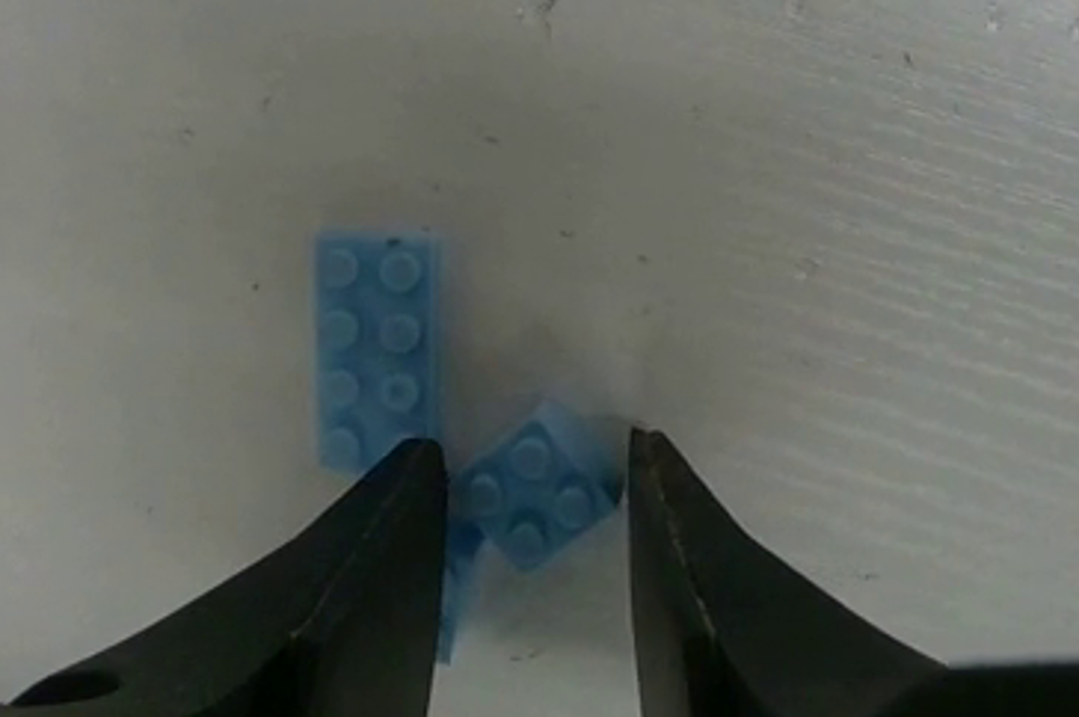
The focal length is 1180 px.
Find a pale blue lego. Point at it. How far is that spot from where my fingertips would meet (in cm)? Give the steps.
Where the fingertips would meet: pixel (533, 462), depth ≈ 14.9 cm
Pale blue lego: pixel (374, 279), depth ≈ 14.8 cm
Ahead = object depth - fingertip depth = 14.8 - 14.9 = -0.1 cm
Right of the fingertips ≈ -2.0 cm
Down from the fingertips ≈ -2.3 cm
Straight-line distance = √(ahead² + right² + down²) = √((-0.1)² + (-2.0)² + (-2.3)²) = 3.0 cm
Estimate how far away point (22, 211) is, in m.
0.155
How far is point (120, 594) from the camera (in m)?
0.167
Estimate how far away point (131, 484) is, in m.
0.163
